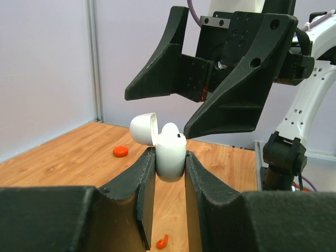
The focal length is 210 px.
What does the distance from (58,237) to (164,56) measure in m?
0.215

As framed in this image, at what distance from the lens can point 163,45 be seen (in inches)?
8.91

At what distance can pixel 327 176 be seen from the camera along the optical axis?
608 millimetres

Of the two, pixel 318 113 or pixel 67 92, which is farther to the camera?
pixel 67 92

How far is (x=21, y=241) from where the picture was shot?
2.9cm

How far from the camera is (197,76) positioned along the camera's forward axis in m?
0.237

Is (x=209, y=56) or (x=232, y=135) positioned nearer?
(x=209, y=56)

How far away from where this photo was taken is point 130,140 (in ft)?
2.525

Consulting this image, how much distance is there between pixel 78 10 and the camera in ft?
2.626

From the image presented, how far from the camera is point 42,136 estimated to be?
0.742m

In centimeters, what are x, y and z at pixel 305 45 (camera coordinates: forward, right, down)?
(29.8, 19.8, -12.0)

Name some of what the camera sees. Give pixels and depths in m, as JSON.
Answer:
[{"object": "case", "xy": [170, 149], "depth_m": 0.125}]

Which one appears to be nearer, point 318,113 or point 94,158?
point 94,158

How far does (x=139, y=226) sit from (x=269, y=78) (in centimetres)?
15.8

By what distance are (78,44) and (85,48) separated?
4.1cm

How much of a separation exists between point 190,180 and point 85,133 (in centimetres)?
80.5

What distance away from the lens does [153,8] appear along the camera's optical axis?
0.780 m

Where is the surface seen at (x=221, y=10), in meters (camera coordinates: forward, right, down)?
(0.218, 0.054, -0.126)
